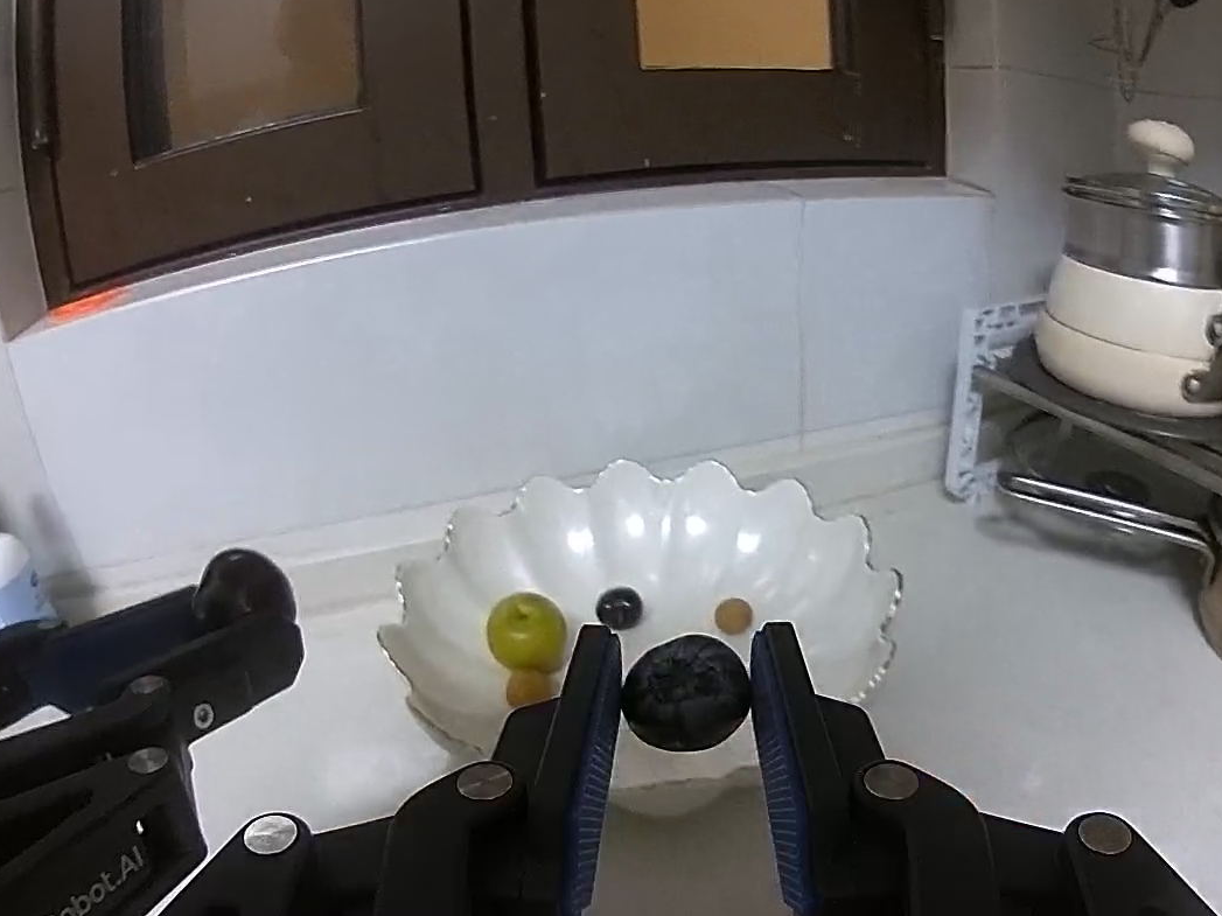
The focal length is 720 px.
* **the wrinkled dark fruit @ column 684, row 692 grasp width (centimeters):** 2.1
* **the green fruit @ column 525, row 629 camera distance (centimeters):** 38.9
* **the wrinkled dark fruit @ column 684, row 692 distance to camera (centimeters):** 11.2
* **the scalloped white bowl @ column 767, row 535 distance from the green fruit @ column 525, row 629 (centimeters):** 17.4
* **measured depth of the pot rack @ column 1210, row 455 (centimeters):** 35.9
